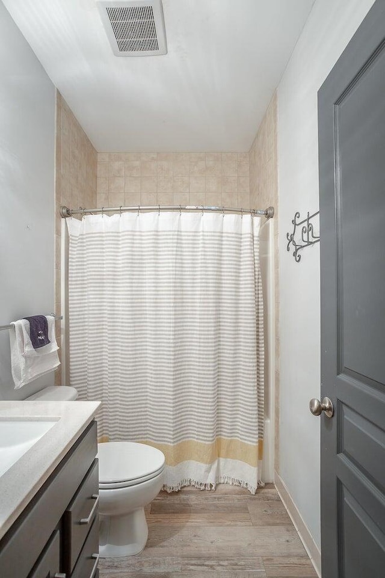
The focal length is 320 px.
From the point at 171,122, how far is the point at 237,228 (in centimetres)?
106

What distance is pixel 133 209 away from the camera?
2.09 metres

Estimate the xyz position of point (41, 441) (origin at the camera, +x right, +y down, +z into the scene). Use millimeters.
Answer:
(-413, 417, 891)

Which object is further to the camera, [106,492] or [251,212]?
[251,212]

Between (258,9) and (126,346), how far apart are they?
6.25 feet

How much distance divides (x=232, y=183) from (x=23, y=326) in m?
2.21

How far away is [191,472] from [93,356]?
969 mm

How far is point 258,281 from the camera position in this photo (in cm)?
216

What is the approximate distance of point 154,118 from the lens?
2.42 m

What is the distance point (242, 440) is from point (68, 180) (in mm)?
2104

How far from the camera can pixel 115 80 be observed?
200 cm

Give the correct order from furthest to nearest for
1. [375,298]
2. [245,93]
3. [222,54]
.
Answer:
1. [245,93]
2. [222,54]
3. [375,298]

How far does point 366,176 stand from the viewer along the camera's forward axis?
817 mm

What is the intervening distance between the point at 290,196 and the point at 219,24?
0.91 m

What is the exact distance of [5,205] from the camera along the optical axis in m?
1.49

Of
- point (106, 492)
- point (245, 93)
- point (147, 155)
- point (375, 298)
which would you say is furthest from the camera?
point (147, 155)

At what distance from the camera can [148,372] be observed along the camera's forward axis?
2.09 m

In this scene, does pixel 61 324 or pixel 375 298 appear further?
pixel 61 324

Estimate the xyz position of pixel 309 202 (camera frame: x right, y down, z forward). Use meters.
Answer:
(0.56, -0.41, 1.55)

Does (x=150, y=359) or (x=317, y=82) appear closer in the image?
(x=317, y=82)

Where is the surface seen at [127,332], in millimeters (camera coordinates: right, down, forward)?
(-414, 281, 2082)

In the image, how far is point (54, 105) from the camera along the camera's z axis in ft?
6.72

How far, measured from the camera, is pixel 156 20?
1526mm
